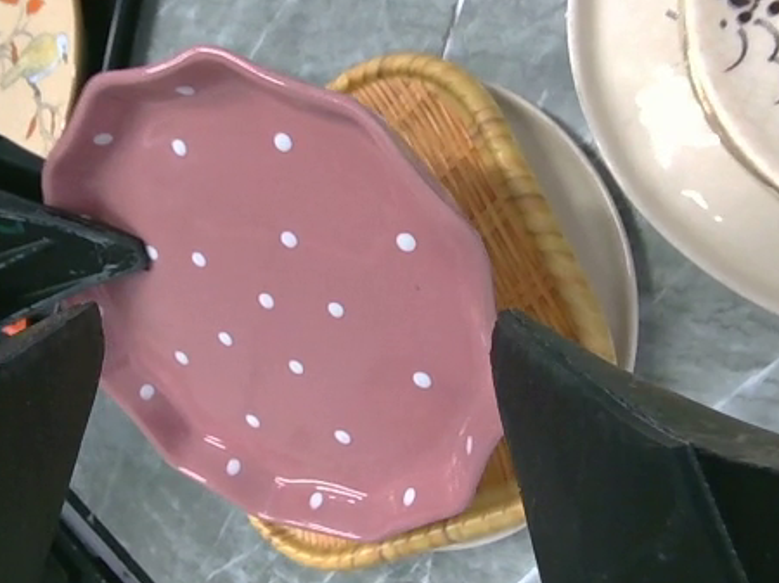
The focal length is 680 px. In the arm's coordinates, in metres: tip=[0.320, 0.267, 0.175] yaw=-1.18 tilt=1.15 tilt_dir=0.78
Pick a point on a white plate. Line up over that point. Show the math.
White plate: pixel (743, 234)
Where the gripper would land: (464, 325)
Offset right in the image ≈ 0.070 m
Offset up in the image ≈ 0.026 m
Image right, in the arm's axes = (cos(yaw), sin(yaw)) = (cos(-1.18), sin(-1.18)) = (0.381, -0.925)
Image up, in the arm's axes = (-sin(yaw), cos(yaw)) = (0.925, 0.381)
Move = offset right · image right + offset up · image up = 0.070 · (0.381, -0.925) + 0.026 · (0.925, 0.381) = (0.051, -0.055) m
Goal = tip + move = (0.320, 0.267) + (0.051, -0.055) = (0.371, 0.212) m
Distance to move = √(0.051² + (-0.055)²) = 0.075 m
Already lined up (within 0.02 m)? 0.075 ≥ 0.02, so no
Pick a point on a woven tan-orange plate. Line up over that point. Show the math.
Woven tan-orange plate: pixel (428, 99)
Where the gripper would land: (464, 325)
Offset right in the image ≈ -0.041 m
Offset up in the image ≈ 0.095 m
Image right, in the arm's axes = (cos(yaw), sin(yaw)) = (cos(-1.18), sin(-1.18)) = (0.381, -0.925)
Image up, in the arm's axes = (-sin(yaw), cos(yaw)) = (0.925, 0.381)
Move = offset right · image right + offset up · image up = -0.041 · (0.381, -0.925) + 0.095 · (0.925, 0.381) = (0.072, 0.074) m
Goal = tip + move = (0.320, 0.267) + (0.072, 0.074) = (0.392, 0.341) m
Distance to move = √(0.072² + 0.074²) = 0.103 m
Already lined up (within 0.02 m)? 0.103 ≥ 0.02, so no
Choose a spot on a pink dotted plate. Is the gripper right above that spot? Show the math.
Pink dotted plate: pixel (296, 346)
Where the gripper would land: (464, 325)
Offset right in the image ≈ -0.074 m
Offset up in the image ≈ -0.007 m
Image right, in the arm's axes = (cos(yaw), sin(yaw)) = (cos(-1.18), sin(-1.18)) = (0.381, -0.925)
Image up, in the arm's axes = (-sin(yaw), cos(yaw)) = (0.925, 0.381)
Move = offset right · image right + offset up · image up = -0.074 · (0.381, -0.925) + (-0.007) · (0.925, 0.381) = (-0.035, 0.066) m
Goal = tip + move = (0.320, 0.267) + (-0.035, 0.066) = (0.285, 0.333) m
Distance to move = √((-0.035)² + 0.066²) = 0.075 m
Lined up (within 0.02 m)? 0.075 ≥ 0.02, so no
